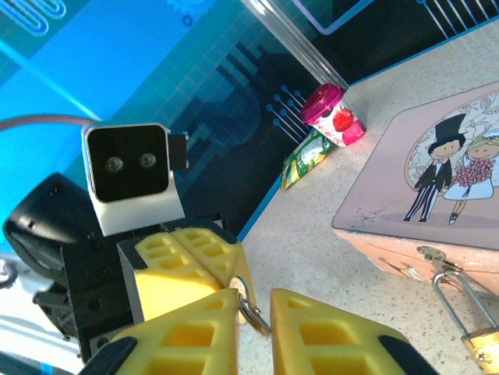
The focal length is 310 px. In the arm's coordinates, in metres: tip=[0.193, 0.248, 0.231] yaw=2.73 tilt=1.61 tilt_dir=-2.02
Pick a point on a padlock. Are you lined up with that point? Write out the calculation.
Padlock: at (483, 350)
Going straight down, the gripper lands: below the picture
Gap right in the picture ≈ 0.022 m
Gap up in the picture ≈ 0.083 m
Picture right, in the arm's axes = (cos(yaw), sin(yaw)) = (cos(2.73), sin(2.73)) = (-0.916, 0.400)
Picture up, in the arm's axes = (-sin(yaw), cos(yaw)) = (-0.400, -0.916)
Move = gap right · picture right + gap up · picture up = 0.022 · (-0.916, 0.400) + 0.083 · (-0.400, -0.916) = (-0.053, -0.067) m
New position = tip + move = (0.193, 0.248) + (-0.053, -0.067) = (0.140, 0.181) m
Length of the move = √((-0.053)² + (-0.067)²) = 0.085 m
Lined up (within 0.02 m)? 0.085 ≥ 0.02, so no
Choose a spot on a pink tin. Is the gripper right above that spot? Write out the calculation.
Pink tin: at (374, 205)
Going straight down, the gripper lands: below the picture
Gap right in the picture ≈ 0.035 m
Gap up in the picture ≈ 0.200 m
Picture right, in the arm's axes = (cos(yaw), sin(yaw)) = (cos(2.73), sin(2.73)) = (-0.916, 0.400)
Picture up, in the arm's axes = (-sin(yaw), cos(yaw)) = (-0.400, -0.916)
Move = gap right · picture right + gap up · picture up = 0.035 · (-0.916, 0.400) + 0.200 · (-0.400, -0.916) = (-0.112, -0.169) m
New position = tip + move = (0.193, 0.248) + (-0.112, -0.169) = (0.081, 0.079) m
Length of the move = √((-0.112)² + (-0.169)²) = 0.203 m
Lined up (within 0.02 m)? 0.203 ≥ 0.02, so no
